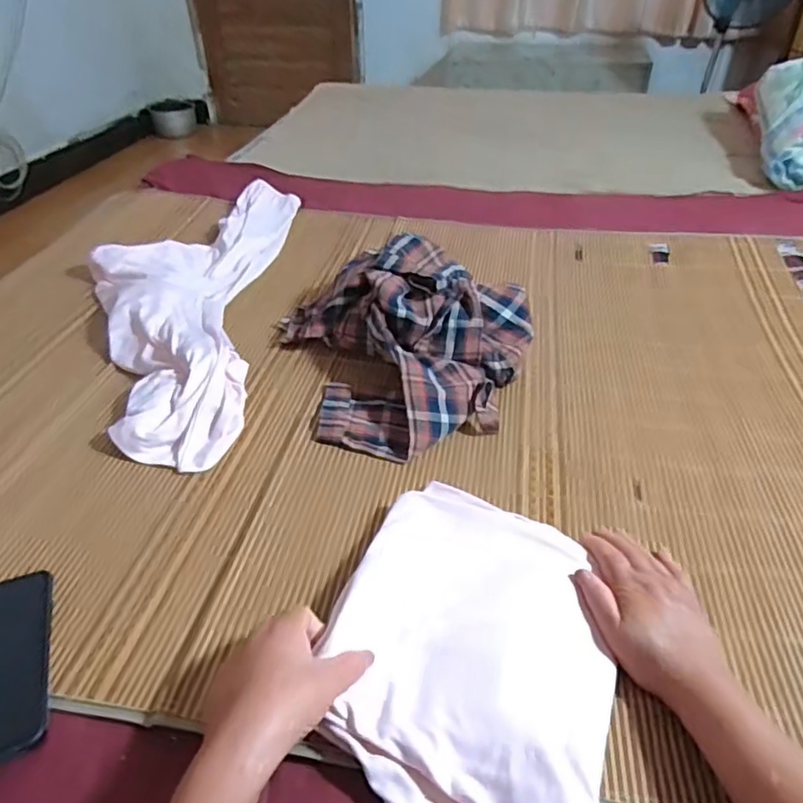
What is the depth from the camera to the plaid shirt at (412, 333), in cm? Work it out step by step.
Edges: (277, 338), (533, 338)
Actual size parallel to the image plane ≈ 32.8 cm
Apparent size = 533 - 277 = 256 px
Focal length ≈ 610 px
Depth = focal length × actual size / apparent size = 610 × 32.8 / 256 = 78.2 cm
